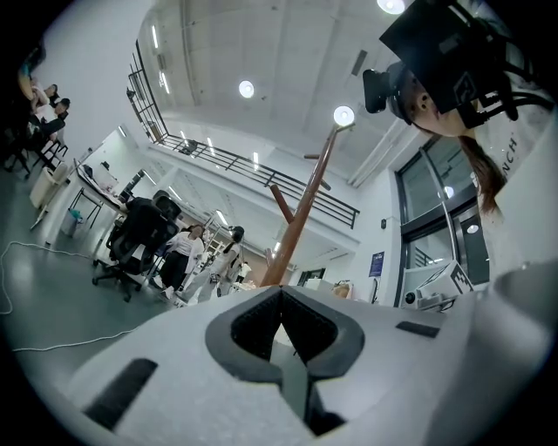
Q1. How much farther from the viewer is point (x=231, y=113) than point (x=316, y=219)?
A1. The depth of point (x=231, y=113) exceeds that of point (x=316, y=219) by 4.2ft.

Q2. How far is point (x=360, y=204) from me, looking through this camera?
A2. The range from the camera to point (x=360, y=204) is 11.7ft.

Q3. Quick one: depth of point (x=352, y=111)?
A3. The distance between the lens and point (x=352, y=111) is 7.9ft.

Q4. Which sits closer to the camera, point (x=389, y=253) or point (x=251, y=205), in this frame?
A4. Of the two, point (x=389, y=253) and point (x=251, y=205), the one nearest the camera is point (x=389, y=253).

